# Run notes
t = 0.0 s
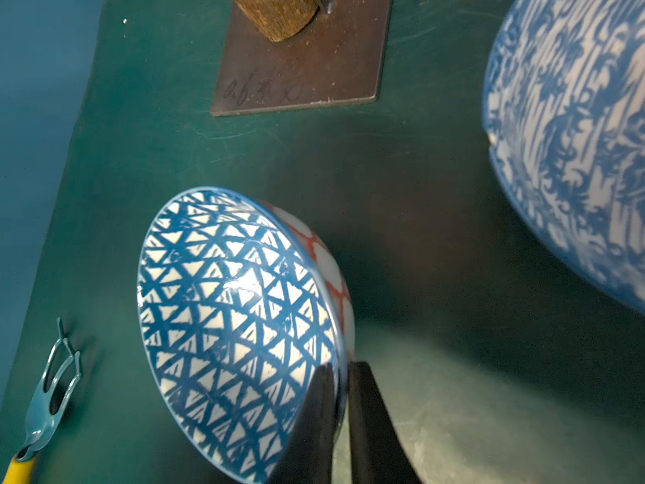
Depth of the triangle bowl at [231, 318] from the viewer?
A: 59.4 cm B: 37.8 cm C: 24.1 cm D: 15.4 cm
D
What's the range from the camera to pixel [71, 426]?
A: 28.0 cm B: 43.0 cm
A
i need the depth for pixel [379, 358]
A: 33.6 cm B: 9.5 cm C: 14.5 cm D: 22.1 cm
C
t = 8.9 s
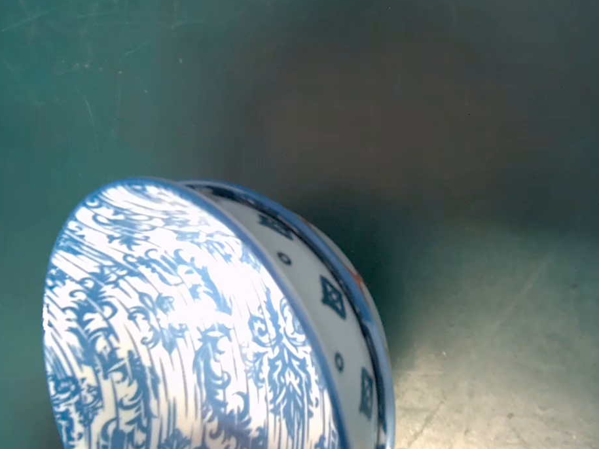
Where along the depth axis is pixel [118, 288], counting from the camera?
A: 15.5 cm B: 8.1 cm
A
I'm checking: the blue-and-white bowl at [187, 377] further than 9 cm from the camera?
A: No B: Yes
B
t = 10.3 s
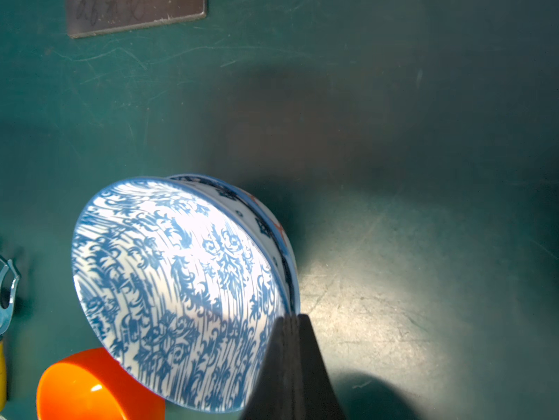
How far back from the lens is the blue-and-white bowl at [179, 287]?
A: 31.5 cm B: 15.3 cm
B
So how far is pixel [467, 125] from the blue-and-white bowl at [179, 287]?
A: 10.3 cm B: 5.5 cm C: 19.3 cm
C
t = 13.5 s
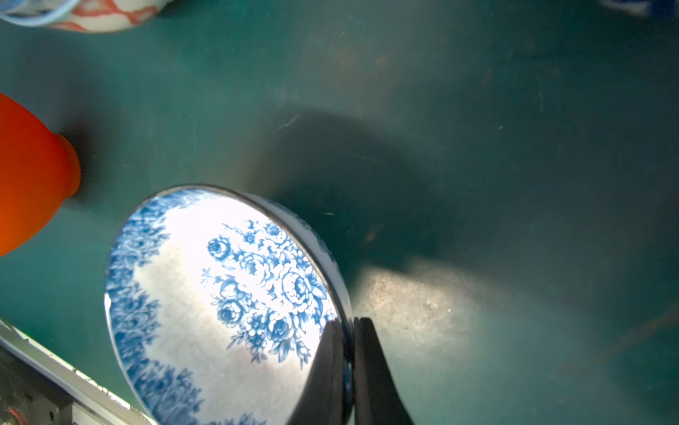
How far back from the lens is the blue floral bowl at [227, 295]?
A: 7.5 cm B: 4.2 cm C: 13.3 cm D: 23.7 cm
C
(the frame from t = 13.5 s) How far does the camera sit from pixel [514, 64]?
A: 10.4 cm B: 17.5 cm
A
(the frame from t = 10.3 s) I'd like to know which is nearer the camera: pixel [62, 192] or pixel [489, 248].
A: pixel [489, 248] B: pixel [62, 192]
A
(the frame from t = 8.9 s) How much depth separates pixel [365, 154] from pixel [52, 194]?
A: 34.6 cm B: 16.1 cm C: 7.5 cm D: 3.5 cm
C
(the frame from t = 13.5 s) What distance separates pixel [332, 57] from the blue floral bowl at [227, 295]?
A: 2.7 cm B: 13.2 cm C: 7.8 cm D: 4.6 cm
B
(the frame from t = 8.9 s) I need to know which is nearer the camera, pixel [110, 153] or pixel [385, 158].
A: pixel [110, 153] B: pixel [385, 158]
B
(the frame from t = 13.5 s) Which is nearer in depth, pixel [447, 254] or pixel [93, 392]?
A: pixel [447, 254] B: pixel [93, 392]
A
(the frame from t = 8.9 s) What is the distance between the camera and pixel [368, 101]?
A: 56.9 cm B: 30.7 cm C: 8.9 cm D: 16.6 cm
D
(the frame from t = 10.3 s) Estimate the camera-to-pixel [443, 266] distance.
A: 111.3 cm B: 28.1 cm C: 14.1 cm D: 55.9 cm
C
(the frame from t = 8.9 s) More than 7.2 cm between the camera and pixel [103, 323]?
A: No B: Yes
B
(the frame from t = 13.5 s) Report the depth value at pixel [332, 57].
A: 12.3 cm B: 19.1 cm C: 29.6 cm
A
